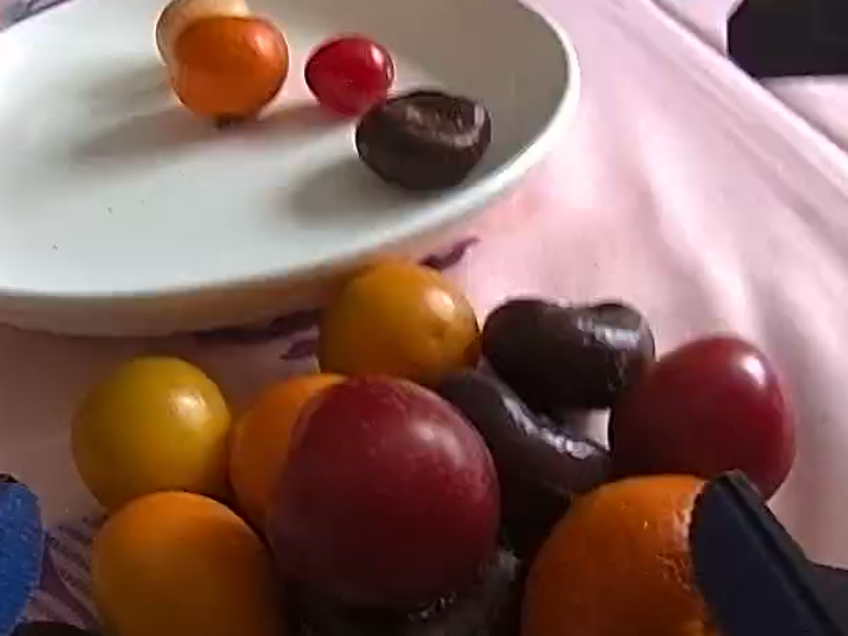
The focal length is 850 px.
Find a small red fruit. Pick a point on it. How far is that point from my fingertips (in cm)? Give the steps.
Where the fingertips would meet: at (361, 475), depth ≈ 13.1 cm
Small red fruit: at (350, 74), depth ≈ 29.4 cm
Forward = object depth - fingertip depth = 29.4 - 13.1 = 16.3 cm
Right of the fingertips ≈ -0.4 cm
Down from the fingertips ≈ -9.9 cm
Total distance = √(forward² + right² + down²) = √(16.3² + (-0.4)² + (-9.9)²) = 19.1 cm
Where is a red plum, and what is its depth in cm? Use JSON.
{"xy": [384, 492], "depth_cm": 12.3}
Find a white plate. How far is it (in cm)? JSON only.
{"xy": [48, 229], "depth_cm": 26.6}
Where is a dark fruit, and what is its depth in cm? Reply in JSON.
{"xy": [421, 140], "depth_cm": 25.0}
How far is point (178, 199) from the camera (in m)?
0.276
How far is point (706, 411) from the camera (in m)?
0.152
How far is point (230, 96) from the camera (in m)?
0.295
